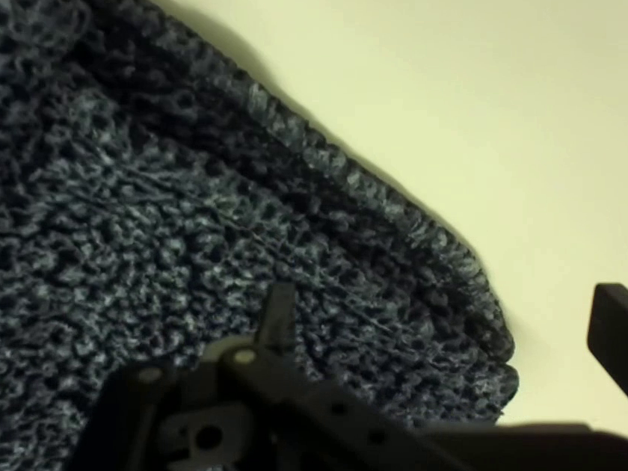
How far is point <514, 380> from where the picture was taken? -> 30.8 cm or so.
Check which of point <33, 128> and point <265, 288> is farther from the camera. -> Probably point <265, 288>.
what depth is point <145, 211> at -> Depth: 29.8 cm.
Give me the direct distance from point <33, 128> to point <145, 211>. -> Just about 6.6 cm.
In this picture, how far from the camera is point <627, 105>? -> Its depth is about 30.2 cm.
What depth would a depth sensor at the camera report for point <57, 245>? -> Approximately 30.2 cm.
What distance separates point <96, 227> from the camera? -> That's 30.5 cm.
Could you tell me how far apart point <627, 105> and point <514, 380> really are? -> Somewhere around 16.9 cm.
